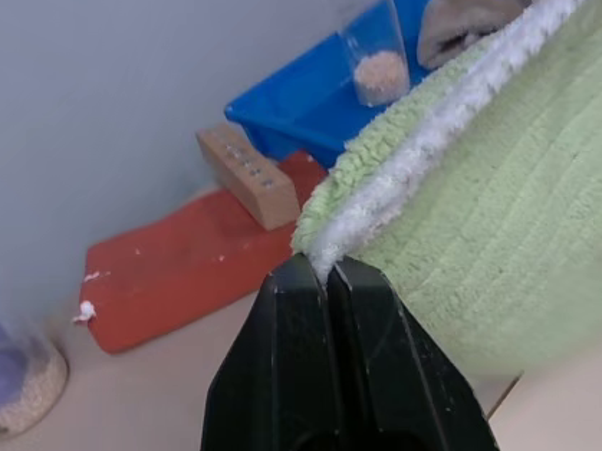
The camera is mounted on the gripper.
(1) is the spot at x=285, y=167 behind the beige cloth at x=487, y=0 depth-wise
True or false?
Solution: False.
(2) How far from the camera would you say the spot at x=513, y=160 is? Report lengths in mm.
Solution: 129 mm.
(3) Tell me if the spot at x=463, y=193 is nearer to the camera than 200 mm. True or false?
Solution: True.
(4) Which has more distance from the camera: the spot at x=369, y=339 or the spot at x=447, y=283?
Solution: The spot at x=447, y=283.
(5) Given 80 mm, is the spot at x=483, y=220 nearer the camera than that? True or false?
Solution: False.
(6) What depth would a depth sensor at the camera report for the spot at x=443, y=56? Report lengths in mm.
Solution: 623 mm.
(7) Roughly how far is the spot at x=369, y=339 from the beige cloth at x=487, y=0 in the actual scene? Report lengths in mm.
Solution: 624 mm.
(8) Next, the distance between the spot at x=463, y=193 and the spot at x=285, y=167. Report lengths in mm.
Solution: 402 mm.
